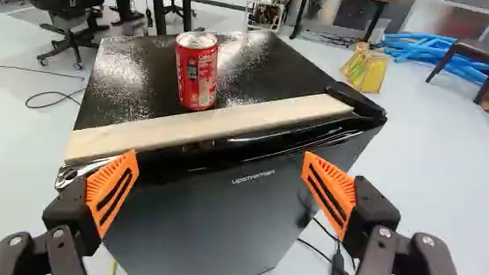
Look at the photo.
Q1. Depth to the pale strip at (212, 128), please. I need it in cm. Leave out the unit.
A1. 30.1

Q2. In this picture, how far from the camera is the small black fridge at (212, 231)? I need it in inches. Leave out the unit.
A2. 16.0

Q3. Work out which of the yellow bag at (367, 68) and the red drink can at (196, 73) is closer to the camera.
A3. red drink can

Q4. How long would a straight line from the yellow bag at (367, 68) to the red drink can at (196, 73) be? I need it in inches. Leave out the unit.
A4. 82.7

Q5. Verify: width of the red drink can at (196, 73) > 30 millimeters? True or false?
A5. True

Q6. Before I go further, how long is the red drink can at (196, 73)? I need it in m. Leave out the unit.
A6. 0.116

